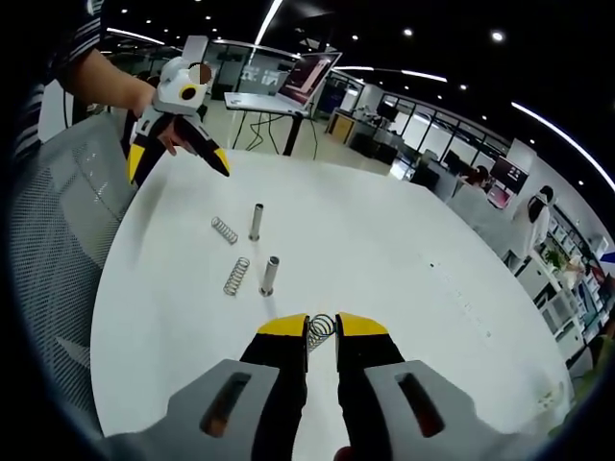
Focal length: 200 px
what depth is the point at x=325, y=402 at
About 0.141 metres
what depth is the point at x=260, y=247 at
About 0.286 metres
what depth is the point at x=407, y=246 at
About 0.430 metres
what depth is the point at x=156, y=129 at
About 0.187 metres
what depth is the point at x=408, y=244 at
About 0.438 metres
what depth is the point at x=172, y=124 at
About 0.213 metres
